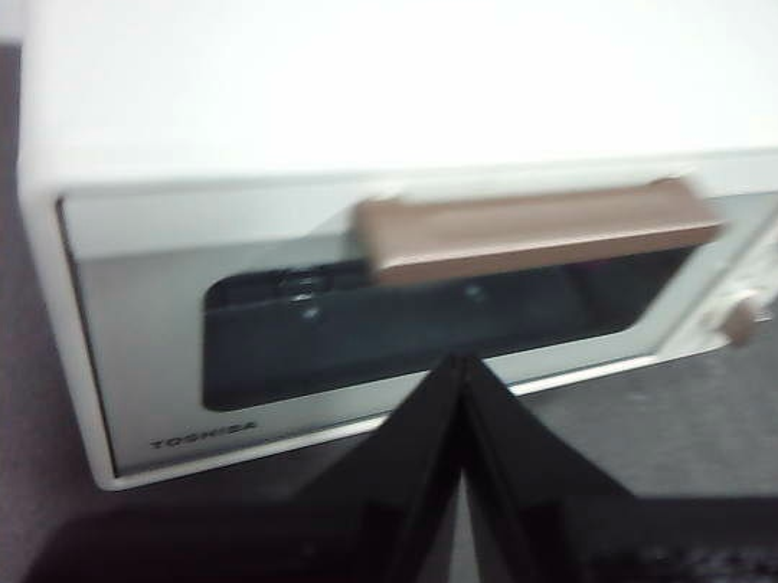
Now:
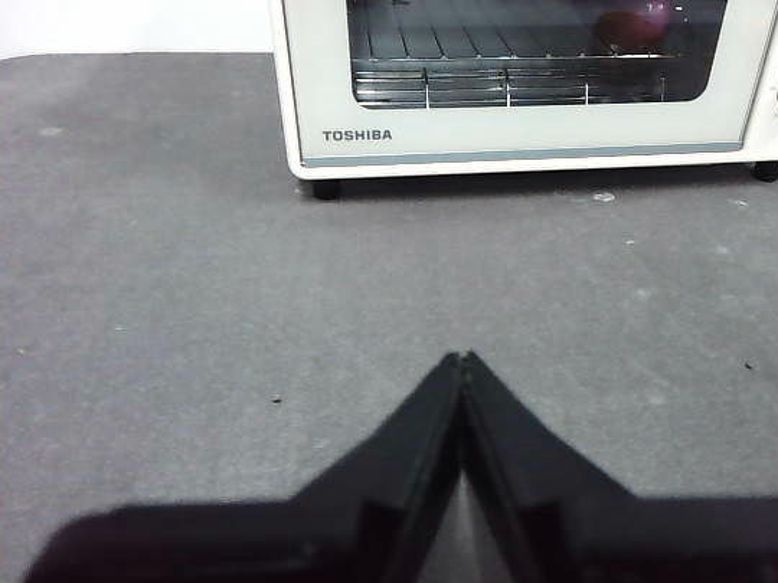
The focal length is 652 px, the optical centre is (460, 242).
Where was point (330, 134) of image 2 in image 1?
[162, 443]
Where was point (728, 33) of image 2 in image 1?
[677, 281]
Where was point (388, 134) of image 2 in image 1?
[251, 425]
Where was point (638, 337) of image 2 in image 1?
out of view
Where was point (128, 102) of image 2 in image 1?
out of view
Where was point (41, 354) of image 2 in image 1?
out of view
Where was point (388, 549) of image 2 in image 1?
on the gripper
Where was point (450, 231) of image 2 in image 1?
hidden
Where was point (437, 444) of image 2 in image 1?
on the gripper
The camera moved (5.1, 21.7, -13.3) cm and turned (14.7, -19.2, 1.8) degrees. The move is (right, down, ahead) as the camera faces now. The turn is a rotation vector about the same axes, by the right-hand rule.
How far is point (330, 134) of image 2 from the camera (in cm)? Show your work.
Match in image 1: (162, 443)
Lens distortion: small
Corrected for the turn = (162, 443) rotated by (-14.7, 19.2, -1.8) degrees = (389, 624)
Disparity in y = 624 - 134 = 490 px
Pixels from centre = 624 - 242 = 382 px
Depth = (focal length * move down - pixels from centre * move ahead) / disparity = (652 * 21.7 - 382 * (-13.3)) / 490 = (14148.4 - (-5080.6)) / 490 = 19229 / 490 = 39.2 cm
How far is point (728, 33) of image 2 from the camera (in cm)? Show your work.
Match in image 1: (677, 281)
Lens distortion: small
Corrected for the turn = (677, 281) rotated by (-14.7, 19.2, -1.8) degrees = (990, 471)
Disparity in y = 471 - 33 = 438 px
Pixels from centre = 471 - 242 = 229 px
Depth = (focal length * move down - pixels from centre * move ahead) / disparity = (652 * 21.7 - 229 * (-13.3)) / 438 = (14148.4 - (-3045.7)) / 438 = 17194.1 / 438 = 39.3 cm
